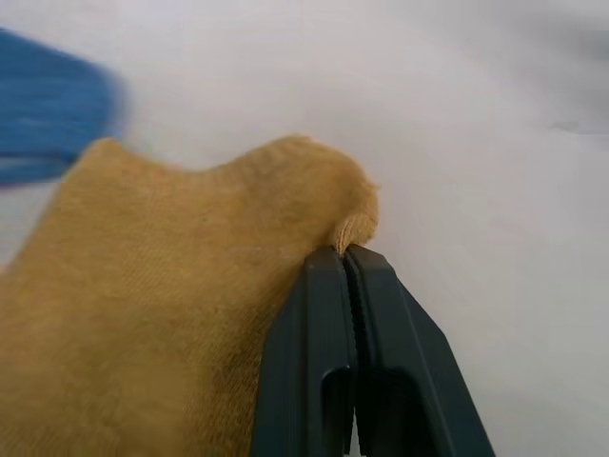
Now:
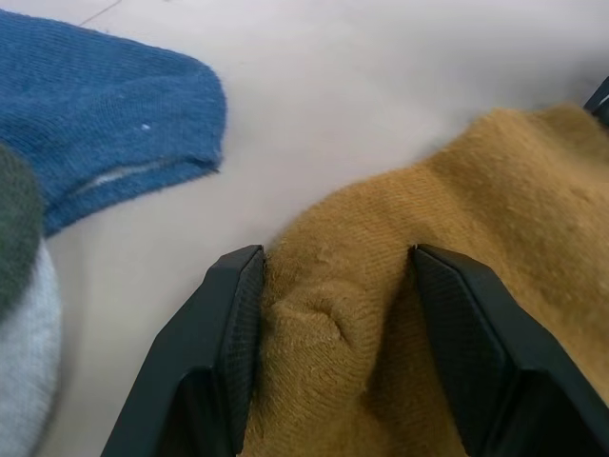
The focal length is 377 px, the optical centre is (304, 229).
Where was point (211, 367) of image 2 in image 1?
on the gripper
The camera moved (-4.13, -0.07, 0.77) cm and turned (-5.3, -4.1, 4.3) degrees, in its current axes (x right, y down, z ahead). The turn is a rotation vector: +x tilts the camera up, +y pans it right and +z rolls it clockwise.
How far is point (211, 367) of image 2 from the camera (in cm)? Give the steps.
In image 1: it moves with the camera, so can't triangulate
Estimated depth ≈ 5.8 cm
